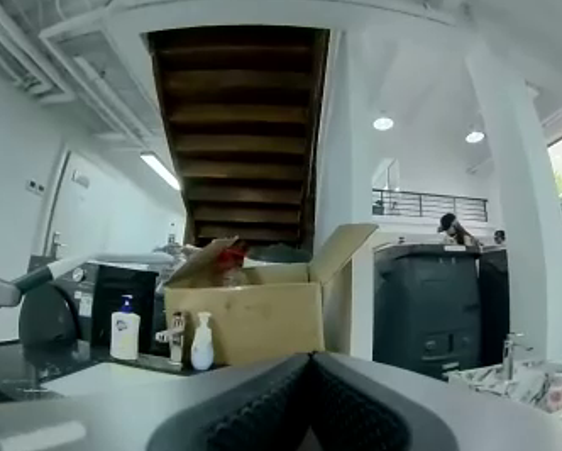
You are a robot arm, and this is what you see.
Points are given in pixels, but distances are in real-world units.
- dist the spot at pixel [239, 39] to the spot at pixel [166, 34]: 0.6 meters
- est. distance the spot at pixel [456, 304] to the spot at pixel [132, 102]: 3.1 meters
- the spot at pixel [166, 34] z-depth: 1.6 meters
- how much farther the spot at pixel [134, 114] is than the spot at pixel [371, 251]: 1.3 meters
